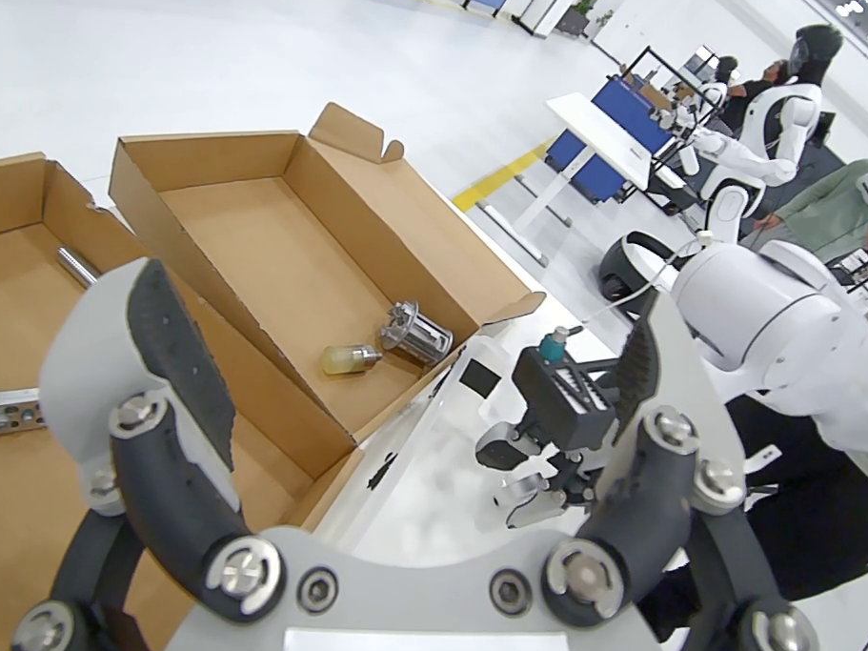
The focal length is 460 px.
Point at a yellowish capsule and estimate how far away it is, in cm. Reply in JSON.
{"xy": [348, 361], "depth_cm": 40.9}
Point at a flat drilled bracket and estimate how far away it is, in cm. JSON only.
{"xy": [4, 410], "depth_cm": 24.7}
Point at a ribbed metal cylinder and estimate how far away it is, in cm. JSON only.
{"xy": [415, 334], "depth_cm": 45.2}
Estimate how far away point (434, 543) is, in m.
0.361
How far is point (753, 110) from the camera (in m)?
2.068
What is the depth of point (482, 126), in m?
3.328
